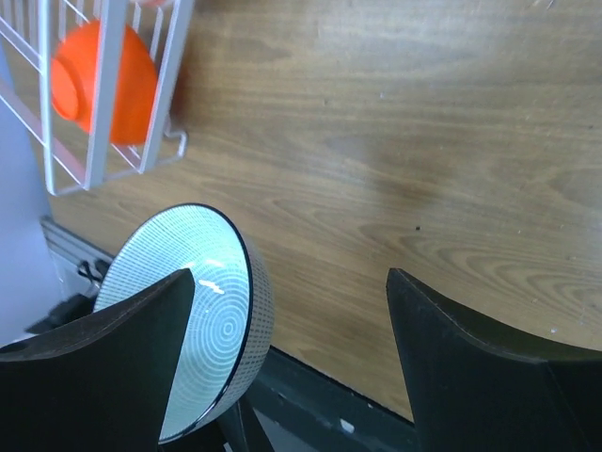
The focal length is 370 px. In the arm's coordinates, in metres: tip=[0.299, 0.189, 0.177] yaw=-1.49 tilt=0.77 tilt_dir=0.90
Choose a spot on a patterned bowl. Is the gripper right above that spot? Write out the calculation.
Patterned bowl: at (195, 237)
Spot straight below the gripper: (419, 189)
Offset right in the image ≈ -0.078 m
Offset up in the image ≈ -0.008 m
Image right, in the arm's axes = (cos(yaw), sin(yaw)) = (cos(-1.49), sin(-1.49)) = (0.081, -0.997)
Image up, in the arm's axes = (-sin(yaw), cos(yaw)) = (0.997, 0.081)
Move = offset right × image right + offset up × image up = -0.078 × (0.081, -0.997) + (-0.008) × (0.997, 0.081) = (-0.014, 0.077) m
Target = tip + move = (0.299, 0.189) + (-0.014, 0.077) = (0.285, 0.266) m
Distance to move = √((-0.014)² + 0.077²) = 0.078 m
Lined up (within 0.02 m)? 0.078 ≥ 0.02, so no
